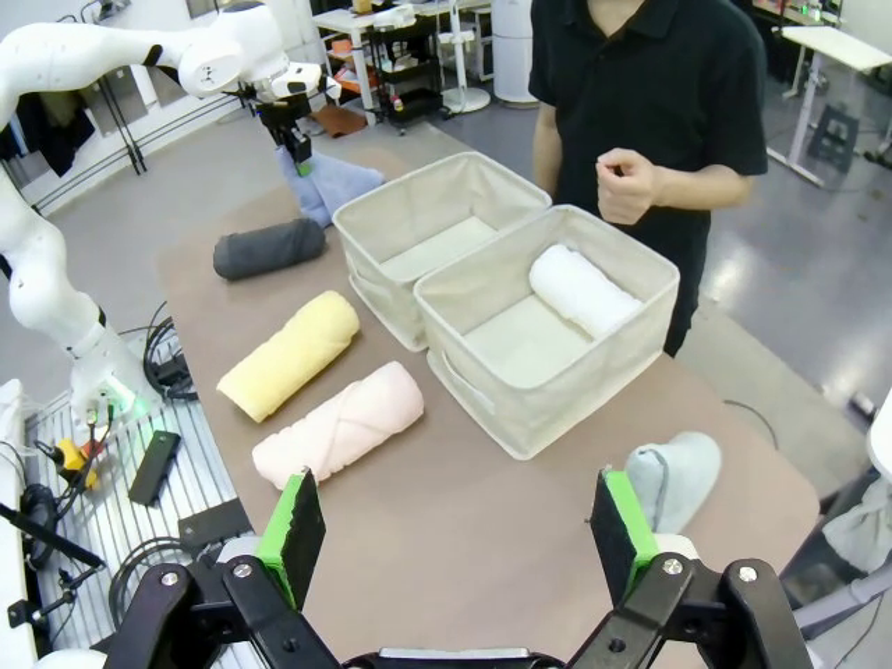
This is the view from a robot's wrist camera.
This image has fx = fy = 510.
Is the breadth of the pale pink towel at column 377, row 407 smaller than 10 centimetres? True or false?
true

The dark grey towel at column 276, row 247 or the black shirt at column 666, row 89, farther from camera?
dark grey towel

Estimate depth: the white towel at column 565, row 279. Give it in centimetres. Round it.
70

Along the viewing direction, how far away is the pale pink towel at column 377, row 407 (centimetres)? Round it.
60

